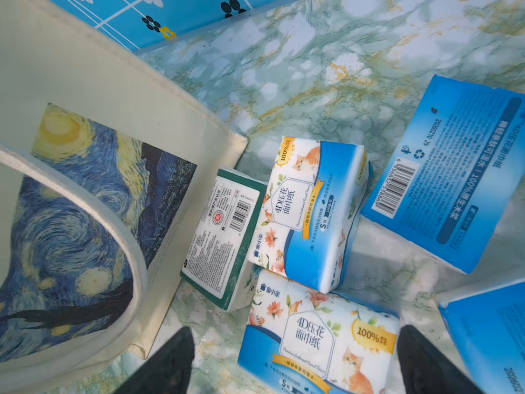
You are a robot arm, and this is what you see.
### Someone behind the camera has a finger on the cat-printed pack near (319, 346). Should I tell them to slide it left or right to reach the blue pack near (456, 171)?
right

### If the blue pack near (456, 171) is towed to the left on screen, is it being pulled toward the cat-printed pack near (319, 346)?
yes

